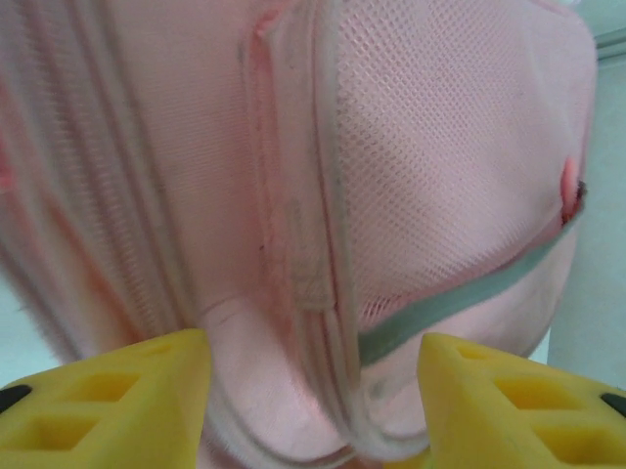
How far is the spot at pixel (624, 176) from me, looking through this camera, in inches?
21.6 in
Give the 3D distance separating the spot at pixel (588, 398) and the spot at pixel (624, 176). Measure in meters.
0.645 m
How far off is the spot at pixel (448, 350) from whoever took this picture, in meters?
0.080 m
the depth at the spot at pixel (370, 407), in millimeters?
117 mm
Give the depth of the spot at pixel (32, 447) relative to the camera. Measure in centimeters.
5.7 cm
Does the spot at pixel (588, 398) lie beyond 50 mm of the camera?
Yep
